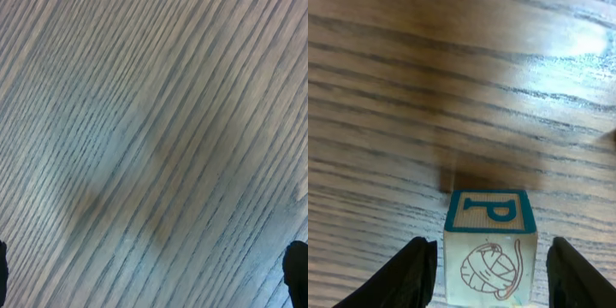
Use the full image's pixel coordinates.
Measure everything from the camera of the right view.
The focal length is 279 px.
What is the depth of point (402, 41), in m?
0.094
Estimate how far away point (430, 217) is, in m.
0.117
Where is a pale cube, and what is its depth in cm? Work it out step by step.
Pixel: (490, 240)
Opposite edges: (443, 249), (536, 249)
Size in the image = 536 - 443 = 93 px
Real size: about 2.9 cm
Depth = focal length * real size / size in the image = 279 * 2.9 / 93 = 8.7 cm
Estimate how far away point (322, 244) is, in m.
0.123
